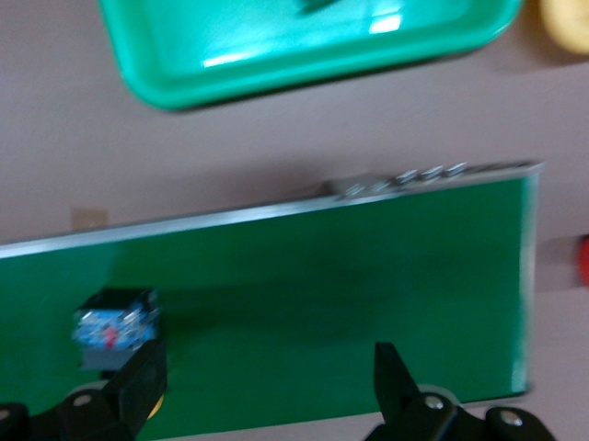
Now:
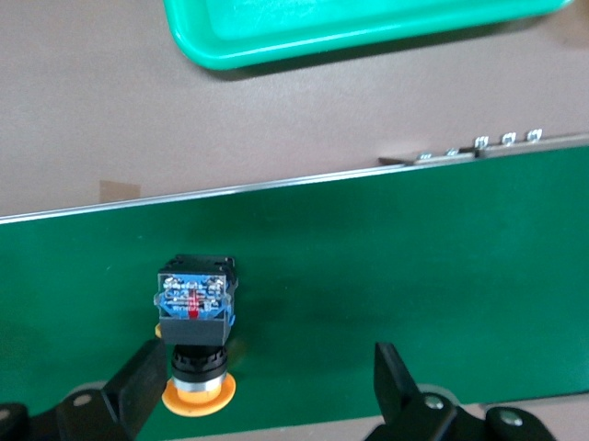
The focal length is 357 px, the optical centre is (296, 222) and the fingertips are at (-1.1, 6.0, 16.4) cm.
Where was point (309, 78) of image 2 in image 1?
[259, 109]
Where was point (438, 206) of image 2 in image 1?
[363, 237]
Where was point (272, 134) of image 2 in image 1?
[224, 163]
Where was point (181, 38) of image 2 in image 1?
[131, 80]
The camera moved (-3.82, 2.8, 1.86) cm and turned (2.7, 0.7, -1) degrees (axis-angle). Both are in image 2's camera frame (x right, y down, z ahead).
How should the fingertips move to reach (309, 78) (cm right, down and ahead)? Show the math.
Match in image 1: (259, 109)
Lens distortion: small
With the camera's turn undone = (259, 109) rotated by (-2.7, -0.7, 1) degrees = (257, 126)
Parallax in x = 257 - 309 = -52 px
Pixels from centre = 257 - 296 = -39 px
Depth = (focal length * move right - pixels from centre * move ahead) / parallax = (357 * (-3.82) - (-39) * 1.86) / (-52) = (-1363.74 - (-72.54)) / (-52) = -1291.2 / (-52) = 24.8 cm
Right of the camera = (x - centre x) * depth / focal length = (309 - 296) * 24.8 / 357 = 0.9 cm
Down from the camera = (y - centre y) * depth / focal length = (78 - 222) * 24.8 / 357 = -10.0 cm
From the fingertips = (right, down, depth) - fingertips = (0.9, -10.0, 24.8) - (-1.1, 6.0, 16.4) = (2.0, -16.0, 8.4) cm
Is that point where the fingertips would close? no
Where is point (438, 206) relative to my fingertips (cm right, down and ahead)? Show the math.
Match in image 1: (363, 237)
Lens distortion: small
With the camera's turn undone = (363, 237) rotated by (-2.7, -0.7, 1) degrees = (358, 255)
Parallax in x = 358 - 438 = -80 px
Pixels from centre = 358 - 296 = 62 px
Depth = (focal length * move right - pixels from centre * move ahead) / parallax = (357 * (-3.82) - 62 * 1.86) / (-80) = (-1363.74 - 115.32) / (-80) = -1479.06 / (-80) = 18.5 cm
Right of the camera = (x - centre x) * depth / focal length = (438 - 296) * 18.5 / 357 = 7.4 cm
Down from the camera = (y - centre y) * depth / focal length = (206 - 222) * 18.5 / 357 = -0.8 cm
From the fingertips = (right, down, depth) - fingertips = (7.4, -0.8, 18.5) - (-1.1, 6.0, 16.4) = (8.5, -6.8, 2.1) cm
Is that point where the fingertips would close? no
